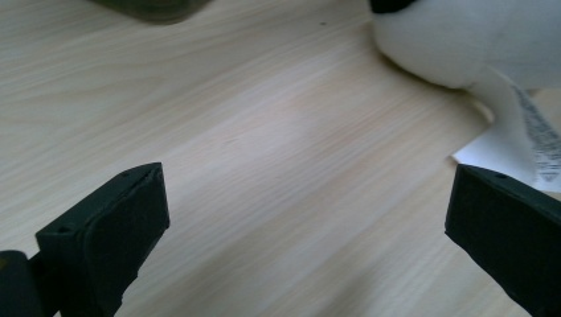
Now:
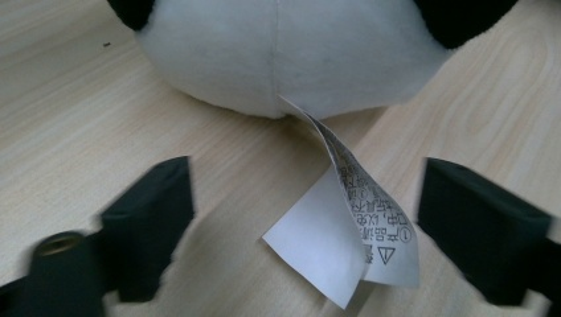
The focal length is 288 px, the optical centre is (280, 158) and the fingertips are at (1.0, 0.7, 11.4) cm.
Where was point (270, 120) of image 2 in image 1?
[446, 89]
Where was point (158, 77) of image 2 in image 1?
[366, 47]
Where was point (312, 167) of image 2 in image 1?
[477, 124]
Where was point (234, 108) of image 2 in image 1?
[428, 75]
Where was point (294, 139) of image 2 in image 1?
[462, 105]
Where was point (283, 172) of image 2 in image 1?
[457, 123]
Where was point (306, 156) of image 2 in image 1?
[472, 117]
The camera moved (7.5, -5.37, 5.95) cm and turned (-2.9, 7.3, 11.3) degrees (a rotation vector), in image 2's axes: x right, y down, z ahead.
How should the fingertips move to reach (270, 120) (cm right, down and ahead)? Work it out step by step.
Match in image 1: (446, 89)
Lens distortion: small
Without the rotation = (446, 89) rotated by (2.9, -7.3, -11.3) degrees = (386, 51)
Shift in x = 386 - 270 = 116 px
Pixels from centre = 386 - 280 = 106 px
Depth = (focal length * move right - pixels from centre * move ahead) / shift = (288 * 7.5 - 106 * 5.95) / 116 = (2160 - 630.7) / 116 = 1529.3 / 116 = 13.2 cm
Right of the camera = (x - centre x) * depth / focal length = (270 - 280) * 13.2 / 288 = -0.5 cm
Down from the camera = (y - centre y) * depth / focal length = (120 - 158) * 13.2 / 288 = -1.7 cm
From the fingertips = (right, down, depth) - fingertips = (-0.5, -1.7, 13.2) - (1.0, 0.7, 11.4) = (-1.5, -2.4, 1.8) cm
Is that point where the fingertips would close? no
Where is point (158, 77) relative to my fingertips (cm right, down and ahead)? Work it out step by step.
Match in image 1: (366, 47)
Lens distortion: small
Without the rotation = (366, 47) rotated by (2.9, -7.3, -11.3) degrees = (304, 22)
Shift in x = 304 - 158 = 146 px
Pixels from centre = 304 - 280 = 24 px
Depth = (focal length * move right - pixels from centre * move ahead) / shift = (288 * 7.5 - 24 * 5.95) / 146 = (2160 - 142.8) / 146 = 2017.2 / 146 = 13.8 cm
Right of the camera = (x - centre x) * depth / focal length = (158 - 280) * 13.8 / 288 = -5.8 cm
Down from the camera = (y - centre y) * depth / focal length = (77 - 158) * 13.8 / 288 = -3.9 cm
From the fingertips = (right, down, depth) - fingertips = (-5.8, -3.9, 13.8) - (1.0, 0.7, 11.4) = (-6.8, -4.6, 2.4) cm
Is that point where the fingertips would close? no
